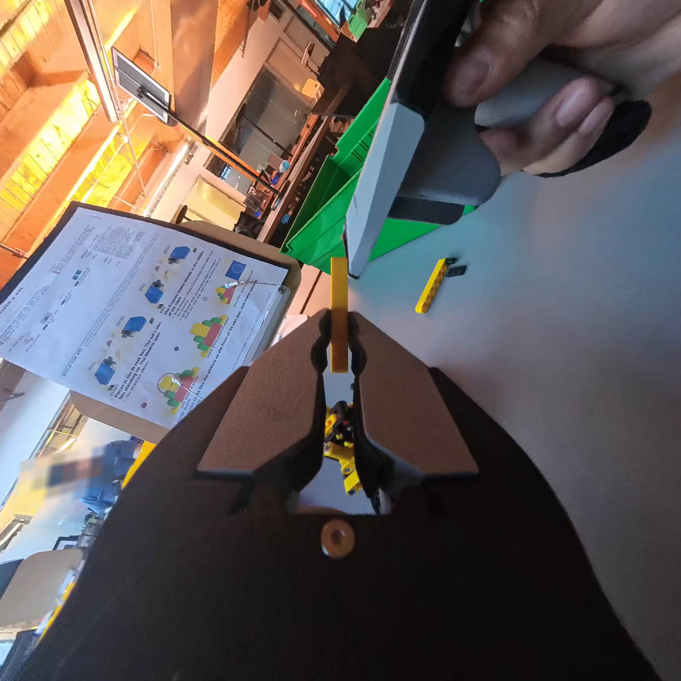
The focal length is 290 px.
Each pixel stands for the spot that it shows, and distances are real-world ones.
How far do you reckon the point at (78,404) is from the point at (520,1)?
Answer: 558 mm
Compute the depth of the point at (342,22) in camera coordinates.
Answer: 4093 mm
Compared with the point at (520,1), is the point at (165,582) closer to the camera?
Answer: yes
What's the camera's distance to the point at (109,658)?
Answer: 38 mm
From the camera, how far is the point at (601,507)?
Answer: 114 mm
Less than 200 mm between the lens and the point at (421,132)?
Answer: yes
